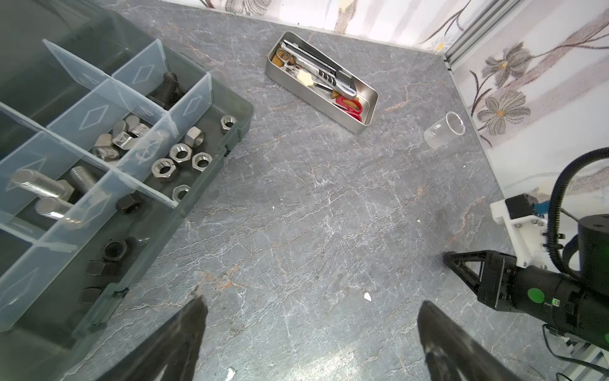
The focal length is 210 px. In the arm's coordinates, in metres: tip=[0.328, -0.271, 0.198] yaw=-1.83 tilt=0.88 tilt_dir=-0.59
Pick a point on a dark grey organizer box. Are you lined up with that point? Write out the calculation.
Dark grey organizer box: at (85, 85)
Spot straight below the gripper: (252, 286)
Offset right in the picture ~ -0.213 m
Offset up in the picture ~ 0.211 m
Picture right, in the arm's axes = (cos(yaw), sin(yaw)) = (cos(-1.83), sin(-1.83)) = (-0.256, -0.967)
Picture up, in the arm's axes = (-sin(yaw), cos(yaw)) = (0.967, -0.256)
Move = offset right * picture right + offset up * picture up = -0.213 * (-0.256, -0.967) + 0.211 * (0.967, -0.256) = (0.259, 0.152) m
New position = tip + move = (0.328, -0.271) + (0.259, 0.152) = (0.587, -0.119) m
Distance to move = sqrt(0.259**2 + 0.152**2) = 0.300 m
Lined up (within 0.02 m)? 0.300 >= 0.02, so no
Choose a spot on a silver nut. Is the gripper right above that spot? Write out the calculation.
Silver nut: at (163, 167)
Spot straight below the gripper: (252, 286)
Offset right in the picture ~ -0.119 m
Offset up in the picture ~ 0.130 m
Picture right, in the arm's axes = (cos(yaw), sin(yaw)) = (cos(-1.83), sin(-1.83)) = (-0.256, -0.967)
Picture up, in the arm's axes = (-sin(yaw), cos(yaw)) = (0.967, -0.256)
Move = offset right * picture right + offset up * picture up = -0.119 * (-0.256, -0.967) + 0.130 * (0.967, -0.256) = (0.156, 0.082) m
New position = tip + move = (0.328, -0.271) + (0.156, 0.082) = (0.484, -0.189) m
Distance to move = sqrt(0.156**2 + 0.082**2) = 0.176 m
Lined up (within 0.02 m)? 0.176 >= 0.02, so no
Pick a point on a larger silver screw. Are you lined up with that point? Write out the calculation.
Larger silver screw: at (83, 177)
Spot straight below the gripper: (252, 286)
Offset right in the picture ~ -0.182 m
Offset up in the picture ~ 0.103 m
Picture right, in the arm's axes = (cos(yaw), sin(yaw)) = (cos(-1.83), sin(-1.83)) = (-0.256, -0.967)
Picture up, in the arm's axes = (-sin(yaw), cos(yaw)) = (0.967, -0.256)
Move = offset right * picture right + offset up * picture up = -0.182 * (-0.256, -0.967) + 0.103 * (0.967, -0.256) = (0.146, 0.150) m
New position = tip + move = (0.328, -0.271) + (0.146, 0.150) = (0.474, -0.121) m
Distance to move = sqrt(0.146**2 + 0.150**2) = 0.209 m
Lined up (within 0.02 m)? 0.209 >= 0.02, so no
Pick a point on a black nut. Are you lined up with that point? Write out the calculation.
Black nut: at (130, 203)
Spot straight below the gripper: (252, 286)
Offset right in the picture ~ -0.136 m
Offset up in the picture ~ 0.081 m
Picture right, in the arm's axes = (cos(yaw), sin(yaw)) = (cos(-1.83), sin(-1.83)) = (-0.256, -0.967)
Picture up, in the arm's axes = (-sin(yaw), cos(yaw)) = (0.967, -0.256)
Move = offset right * picture right + offset up * picture up = -0.136 * (-0.256, -0.967) + 0.081 * (0.967, -0.256) = (0.113, 0.111) m
New position = tip + move = (0.328, -0.271) + (0.113, 0.111) = (0.441, -0.160) m
Distance to move = sqrt(0.113**2 + 0.111**2) = 0.158 m
Lined up (within 0.02 m)? 0.158 >= 0.02, so no
